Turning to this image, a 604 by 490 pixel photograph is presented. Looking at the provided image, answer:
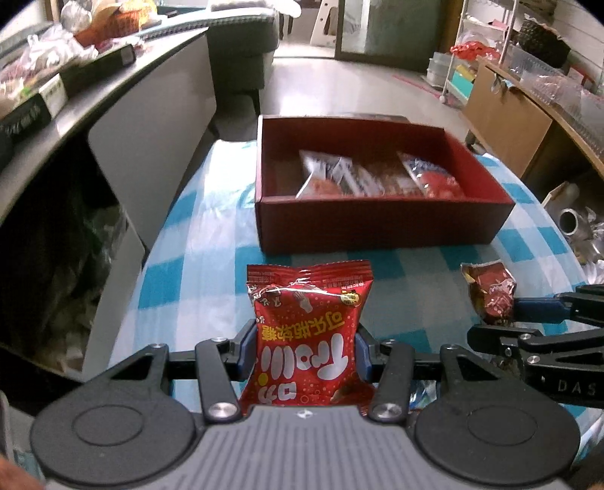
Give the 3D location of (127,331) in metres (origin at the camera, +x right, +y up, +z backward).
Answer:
(-0.177, -0.070, -0.234)

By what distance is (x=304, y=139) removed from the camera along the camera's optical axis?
35.3 cm

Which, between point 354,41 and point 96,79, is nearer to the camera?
point 96,79

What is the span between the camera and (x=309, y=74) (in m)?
1.304

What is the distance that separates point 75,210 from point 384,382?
430 millimetres

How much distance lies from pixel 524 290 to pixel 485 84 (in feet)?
2.654

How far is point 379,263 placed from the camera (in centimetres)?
27.3

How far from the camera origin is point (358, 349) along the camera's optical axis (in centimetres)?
11.9

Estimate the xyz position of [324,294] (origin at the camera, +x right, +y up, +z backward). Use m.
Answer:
(0.010, -0.016, -0.134)

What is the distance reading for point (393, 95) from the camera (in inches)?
46.15

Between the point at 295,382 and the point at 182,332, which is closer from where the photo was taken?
the point at 295,382

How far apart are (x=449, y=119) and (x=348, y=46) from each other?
0.957 meters

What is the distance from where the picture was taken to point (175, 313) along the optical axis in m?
0.237

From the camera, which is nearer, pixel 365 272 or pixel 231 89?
pixel 365 272

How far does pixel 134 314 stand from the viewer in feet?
0.802

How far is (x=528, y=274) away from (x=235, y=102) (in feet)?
3.913

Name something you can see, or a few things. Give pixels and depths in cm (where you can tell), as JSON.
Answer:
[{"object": "dark red open box", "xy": [377, 222], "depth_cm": 24.9}, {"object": "blue-and-white checked tablecloth", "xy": [211, 271], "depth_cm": 26.2}, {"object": "dark counter", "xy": [94, 98], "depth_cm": 26.3}, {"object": "white wire rack", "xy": [505, 32]}, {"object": "wooden sideboard", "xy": [509, 121], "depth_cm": 58.1}, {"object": "bright red snack packet", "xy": [307, 332], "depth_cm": 12.9}]

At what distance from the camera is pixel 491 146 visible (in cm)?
69.5
